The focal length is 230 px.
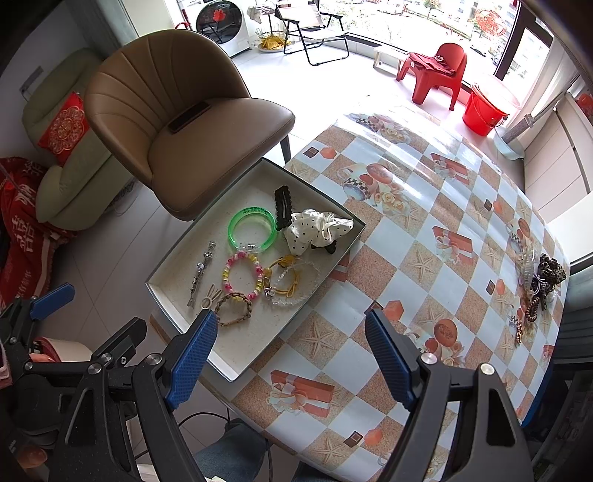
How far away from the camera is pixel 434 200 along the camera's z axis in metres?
0.361

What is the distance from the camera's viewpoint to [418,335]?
296 mm

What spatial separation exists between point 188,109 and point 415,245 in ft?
2.853

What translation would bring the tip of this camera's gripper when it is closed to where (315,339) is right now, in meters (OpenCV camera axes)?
(0.035, 0.088, 0.180)

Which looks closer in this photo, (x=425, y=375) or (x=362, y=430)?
(x=425, y=375)

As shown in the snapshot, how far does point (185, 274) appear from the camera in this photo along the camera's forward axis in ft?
1.147

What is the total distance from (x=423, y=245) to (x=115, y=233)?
1.491 metres

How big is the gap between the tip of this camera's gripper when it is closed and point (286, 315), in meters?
0.198

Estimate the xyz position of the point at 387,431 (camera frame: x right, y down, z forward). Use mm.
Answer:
(151, 279, 250)

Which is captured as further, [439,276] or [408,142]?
[408,142]

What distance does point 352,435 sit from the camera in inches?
10.01

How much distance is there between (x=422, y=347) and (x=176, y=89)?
1.053 metres

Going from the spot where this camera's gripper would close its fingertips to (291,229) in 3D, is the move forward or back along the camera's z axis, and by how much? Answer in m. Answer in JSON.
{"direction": "forward", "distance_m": 0.187}

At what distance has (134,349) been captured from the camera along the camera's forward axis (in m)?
0.114

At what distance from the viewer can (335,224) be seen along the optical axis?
303 millimetres

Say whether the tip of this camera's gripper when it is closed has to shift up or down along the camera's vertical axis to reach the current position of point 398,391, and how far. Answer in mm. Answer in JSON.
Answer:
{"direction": "down", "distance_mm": 19}

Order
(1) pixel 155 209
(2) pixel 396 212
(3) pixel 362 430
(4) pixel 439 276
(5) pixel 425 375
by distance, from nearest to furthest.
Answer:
(5) pixel 425 375 → (3) pixel 362 430 → (4) pixel 439 276 → (2) pixel 396 212 → (1) pixel 155 209

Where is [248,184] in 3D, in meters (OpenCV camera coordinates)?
(-0.076, -0.122, 0.388)

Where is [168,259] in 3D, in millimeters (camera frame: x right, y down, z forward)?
(-199, 11, 335)

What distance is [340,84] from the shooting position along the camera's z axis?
4.325ft

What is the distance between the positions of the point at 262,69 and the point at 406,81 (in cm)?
122.9

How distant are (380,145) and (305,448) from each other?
1.852ft

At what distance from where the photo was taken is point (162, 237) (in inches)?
40.89

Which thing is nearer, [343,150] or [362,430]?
[362,430]

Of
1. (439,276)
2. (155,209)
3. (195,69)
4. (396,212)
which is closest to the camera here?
(439,276)

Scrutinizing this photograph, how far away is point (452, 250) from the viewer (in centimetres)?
33.0

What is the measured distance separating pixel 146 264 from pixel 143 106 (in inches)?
29.91
